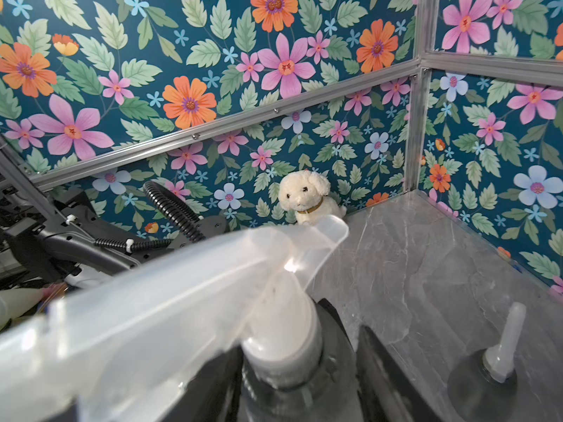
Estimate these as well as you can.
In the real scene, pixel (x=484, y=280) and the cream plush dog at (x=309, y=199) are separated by 18 inches, point to point.
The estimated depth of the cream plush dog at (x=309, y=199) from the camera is 26 inches.
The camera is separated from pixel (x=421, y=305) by 21 inches.
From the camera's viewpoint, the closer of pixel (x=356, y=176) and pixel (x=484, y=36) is pixel (x=484, y=36).
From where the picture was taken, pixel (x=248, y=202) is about 29 inches away.
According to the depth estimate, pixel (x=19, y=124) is 20 inches from the camera.
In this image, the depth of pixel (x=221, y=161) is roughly 26 inches.
